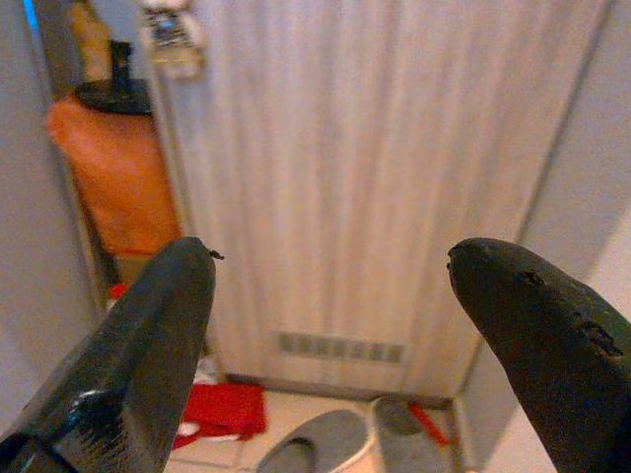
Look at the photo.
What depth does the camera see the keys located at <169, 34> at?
17.8 in
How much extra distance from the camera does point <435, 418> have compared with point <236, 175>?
10.3 in
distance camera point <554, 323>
2.7 in
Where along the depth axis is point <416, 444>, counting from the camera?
30.7 in
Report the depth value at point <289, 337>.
30.8 in
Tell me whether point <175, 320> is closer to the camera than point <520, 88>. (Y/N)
Y
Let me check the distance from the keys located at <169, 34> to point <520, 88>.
16.3 in
